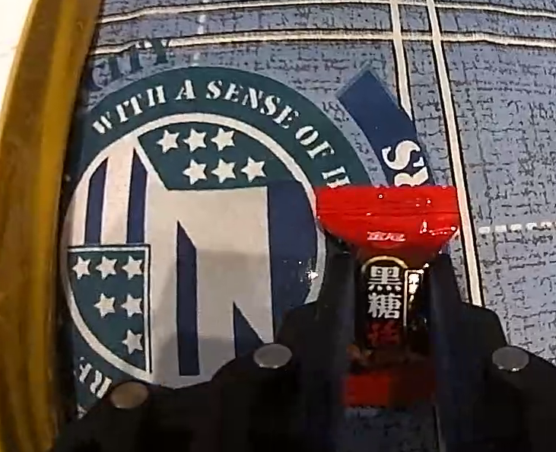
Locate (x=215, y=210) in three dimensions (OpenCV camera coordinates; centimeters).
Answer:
(-1.9, -0.4, 14.1)

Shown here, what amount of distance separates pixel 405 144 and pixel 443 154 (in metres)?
0.013

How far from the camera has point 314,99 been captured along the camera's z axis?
5.81 inches

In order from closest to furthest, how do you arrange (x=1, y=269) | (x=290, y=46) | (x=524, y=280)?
(x=1, y=269) < (x=524, y=280) < (x=290, y=46)

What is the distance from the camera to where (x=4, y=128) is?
10.6 cm

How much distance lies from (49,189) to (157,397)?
0.255ft

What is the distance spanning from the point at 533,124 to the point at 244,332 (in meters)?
0.117

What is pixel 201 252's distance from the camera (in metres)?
0.138

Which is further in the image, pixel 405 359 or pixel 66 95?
pixel 66 95

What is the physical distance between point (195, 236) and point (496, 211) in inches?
3.65

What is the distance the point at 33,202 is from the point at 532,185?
0.502 feet

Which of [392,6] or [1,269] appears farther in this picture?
[392,6]

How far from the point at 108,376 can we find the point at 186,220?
0.054 meters

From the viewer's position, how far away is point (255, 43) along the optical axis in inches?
6.10

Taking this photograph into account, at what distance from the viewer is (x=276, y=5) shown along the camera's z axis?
0.158 metres

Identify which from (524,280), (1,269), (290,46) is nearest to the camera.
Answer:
(1,269)

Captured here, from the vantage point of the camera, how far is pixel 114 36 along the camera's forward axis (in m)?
0.160

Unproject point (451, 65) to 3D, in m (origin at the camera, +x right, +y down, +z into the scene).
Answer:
(0.060, -0.056, 0.148)

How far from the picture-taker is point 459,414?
7.1 centimetres

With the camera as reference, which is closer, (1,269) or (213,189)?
(1,269)

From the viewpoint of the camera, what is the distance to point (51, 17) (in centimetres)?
12.4

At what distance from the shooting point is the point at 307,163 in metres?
0.143

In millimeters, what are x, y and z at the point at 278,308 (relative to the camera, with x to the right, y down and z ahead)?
(-1, 23, 133)
